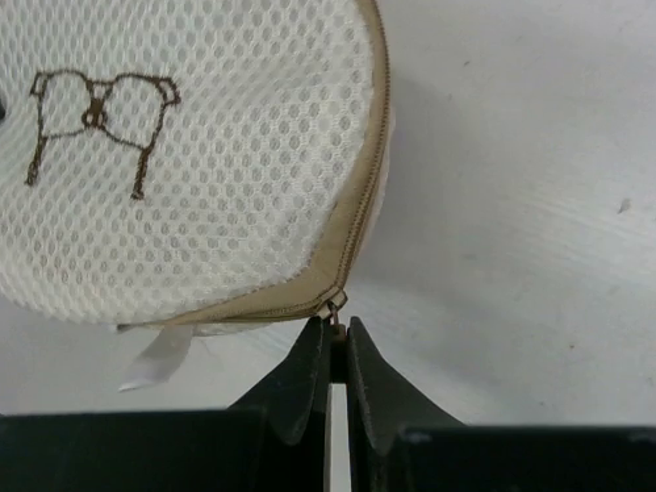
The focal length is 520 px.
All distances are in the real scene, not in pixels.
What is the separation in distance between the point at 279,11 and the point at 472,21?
15.0 cm

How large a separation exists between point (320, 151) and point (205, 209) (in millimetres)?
36

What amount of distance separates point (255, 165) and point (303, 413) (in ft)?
0.260

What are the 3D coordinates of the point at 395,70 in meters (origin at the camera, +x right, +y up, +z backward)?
(0.035, 0.091, -0.269)

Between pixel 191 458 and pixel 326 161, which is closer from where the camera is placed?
pixel 191 458

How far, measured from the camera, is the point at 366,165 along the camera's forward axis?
134 mm

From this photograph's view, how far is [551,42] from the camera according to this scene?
0.795ft

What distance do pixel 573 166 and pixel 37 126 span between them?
217mm

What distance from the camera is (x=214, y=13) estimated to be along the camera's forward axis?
147 millimetres

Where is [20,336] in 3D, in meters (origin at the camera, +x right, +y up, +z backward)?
(-0.208, -0.061, -0.352)

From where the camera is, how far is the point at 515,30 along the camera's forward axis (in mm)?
249

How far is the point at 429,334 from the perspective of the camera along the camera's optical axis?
25.4cm

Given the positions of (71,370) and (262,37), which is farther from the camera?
(71,370)

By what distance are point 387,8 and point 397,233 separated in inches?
4.69

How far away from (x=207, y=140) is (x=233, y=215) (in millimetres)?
23

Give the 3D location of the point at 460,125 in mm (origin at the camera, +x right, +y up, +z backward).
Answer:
(66, 60, -255)

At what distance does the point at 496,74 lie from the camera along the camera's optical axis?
25.1 cm

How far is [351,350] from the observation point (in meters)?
0.114

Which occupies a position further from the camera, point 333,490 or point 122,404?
point 122,404

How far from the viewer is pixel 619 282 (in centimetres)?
22.6

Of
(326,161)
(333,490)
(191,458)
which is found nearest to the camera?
(191,458)

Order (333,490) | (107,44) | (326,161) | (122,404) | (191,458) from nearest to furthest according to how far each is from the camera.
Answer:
1. (191,458)
2. (333,490)
3. (326,161)
4. (107,44)
5. (122,404)

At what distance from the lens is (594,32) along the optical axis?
23.6cm
